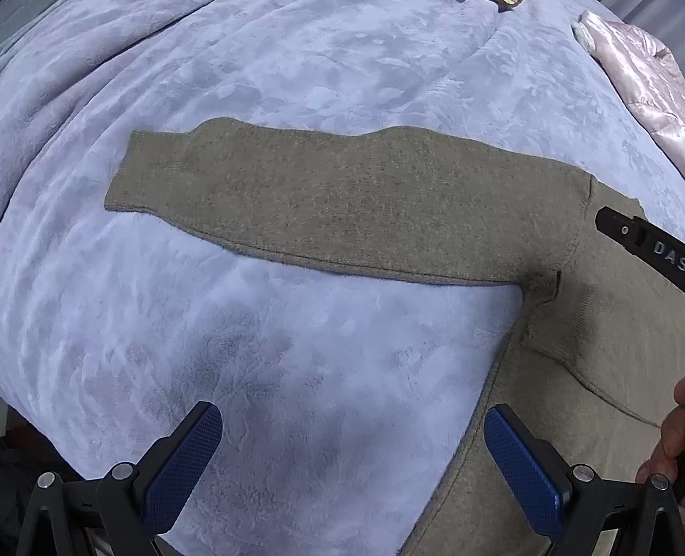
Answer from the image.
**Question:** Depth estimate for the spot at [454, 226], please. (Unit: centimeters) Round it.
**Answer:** 24 centimeters

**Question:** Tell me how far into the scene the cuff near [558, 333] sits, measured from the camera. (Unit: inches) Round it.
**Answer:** 9 inches

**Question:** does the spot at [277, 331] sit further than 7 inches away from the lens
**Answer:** yes

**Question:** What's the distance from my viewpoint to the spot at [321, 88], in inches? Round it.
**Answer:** 11 inches

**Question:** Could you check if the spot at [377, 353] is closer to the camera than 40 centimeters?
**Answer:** yes

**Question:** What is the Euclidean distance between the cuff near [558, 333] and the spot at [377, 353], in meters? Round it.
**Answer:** 0.17 meters

